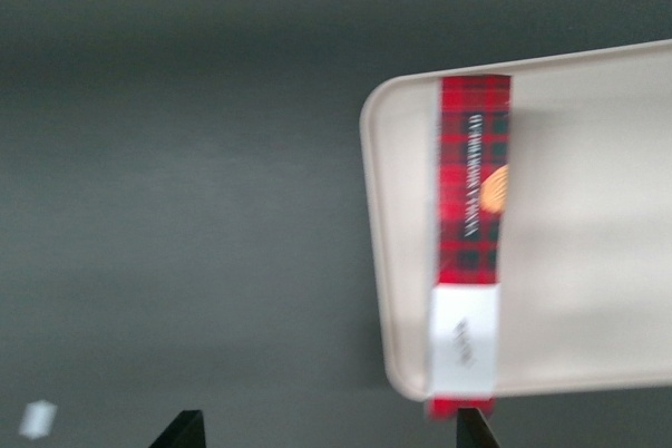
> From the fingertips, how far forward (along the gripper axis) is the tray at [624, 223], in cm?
19.1 cm
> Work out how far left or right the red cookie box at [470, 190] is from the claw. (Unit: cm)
7.6 cm right
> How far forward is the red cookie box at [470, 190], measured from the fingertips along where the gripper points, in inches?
3.8 in
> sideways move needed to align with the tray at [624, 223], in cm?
22.5 cm right
